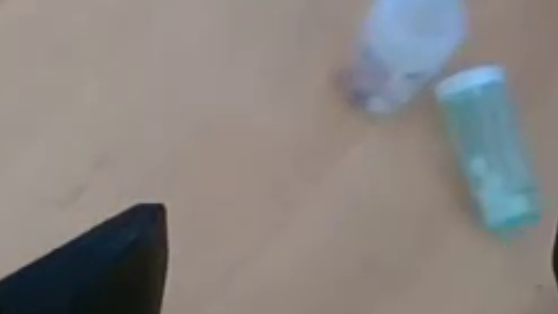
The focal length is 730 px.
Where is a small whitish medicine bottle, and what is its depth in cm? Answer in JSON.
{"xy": [412, 35], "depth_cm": 24.3}
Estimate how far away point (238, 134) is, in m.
0.287
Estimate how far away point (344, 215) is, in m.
0.284
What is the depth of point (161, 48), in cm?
29.2
